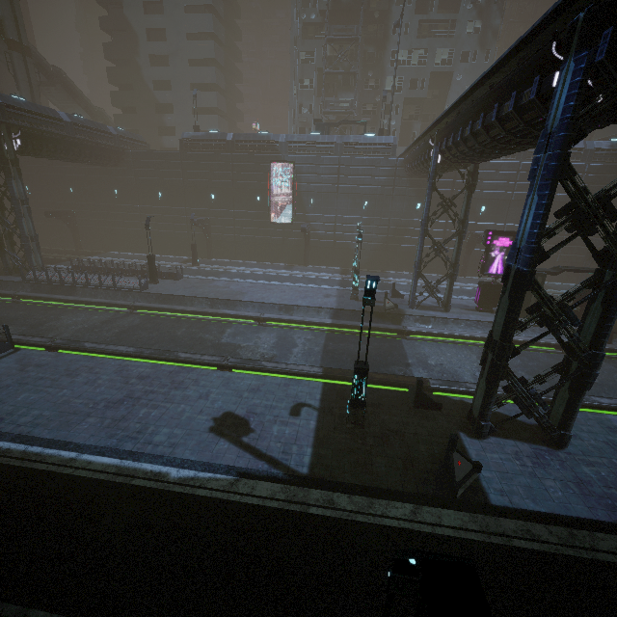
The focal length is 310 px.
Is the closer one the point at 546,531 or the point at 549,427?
the point at 546,531

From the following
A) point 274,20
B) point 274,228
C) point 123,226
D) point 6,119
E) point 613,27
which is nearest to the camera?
point 613,27

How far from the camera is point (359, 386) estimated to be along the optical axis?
35.1 ft

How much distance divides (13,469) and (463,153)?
73.4 ft

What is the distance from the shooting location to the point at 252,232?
121ft

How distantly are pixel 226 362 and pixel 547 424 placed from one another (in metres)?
13.4

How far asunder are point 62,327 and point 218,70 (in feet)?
143

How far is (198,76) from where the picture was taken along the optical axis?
44.6m

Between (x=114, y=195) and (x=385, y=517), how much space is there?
1725 inches

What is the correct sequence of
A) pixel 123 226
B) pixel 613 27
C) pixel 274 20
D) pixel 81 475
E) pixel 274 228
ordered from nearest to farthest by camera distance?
pixel 613 27, pixel 81 475, pixel 274 228, pixel 123 226, pixel 274 20

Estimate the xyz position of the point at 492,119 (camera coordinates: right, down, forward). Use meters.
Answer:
(6.85, -7.06, 11.50)

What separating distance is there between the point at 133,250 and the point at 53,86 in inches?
930

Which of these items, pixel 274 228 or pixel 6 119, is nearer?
pixel 6 119

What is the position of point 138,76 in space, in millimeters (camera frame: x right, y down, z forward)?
(-25217, -34360, 45719)

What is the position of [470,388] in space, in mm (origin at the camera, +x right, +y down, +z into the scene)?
(7590, 3716, 14414)

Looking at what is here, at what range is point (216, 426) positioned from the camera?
10.8 m

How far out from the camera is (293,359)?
1777 centimetres

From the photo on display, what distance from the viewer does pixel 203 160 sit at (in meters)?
34.8

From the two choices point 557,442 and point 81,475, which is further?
point 557,442

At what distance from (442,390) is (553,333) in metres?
6.43

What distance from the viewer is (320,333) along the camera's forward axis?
840 inches

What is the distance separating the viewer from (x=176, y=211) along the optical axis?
1462 inches

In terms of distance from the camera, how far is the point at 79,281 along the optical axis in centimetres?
2566
